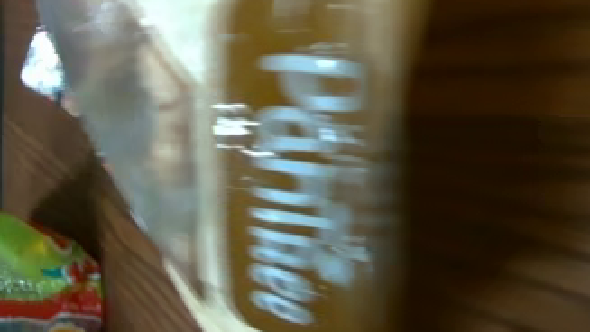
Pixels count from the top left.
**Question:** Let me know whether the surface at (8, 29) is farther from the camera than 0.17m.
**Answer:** yes

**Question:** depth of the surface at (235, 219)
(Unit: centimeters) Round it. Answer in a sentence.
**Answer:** The estimated depth of the surface at (235, 219) from the camera is 11cm.

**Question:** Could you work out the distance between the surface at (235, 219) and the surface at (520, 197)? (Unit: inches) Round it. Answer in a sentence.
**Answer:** The estimated distance from the surface at (520, 197) to the surface at (235, 219) is 2in.

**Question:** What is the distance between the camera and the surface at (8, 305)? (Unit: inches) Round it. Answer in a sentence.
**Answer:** Seen from the camera, the surface at (8, 305) lies at a depth of 10in.

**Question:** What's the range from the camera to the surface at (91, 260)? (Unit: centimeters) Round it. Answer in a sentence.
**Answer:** The z-distance from the camera to the surface at (91, 260) is 26cm.

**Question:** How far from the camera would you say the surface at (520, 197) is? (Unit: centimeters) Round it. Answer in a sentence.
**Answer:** In camera coordinates, the surface at (520, 197) has a depth of 10cm.

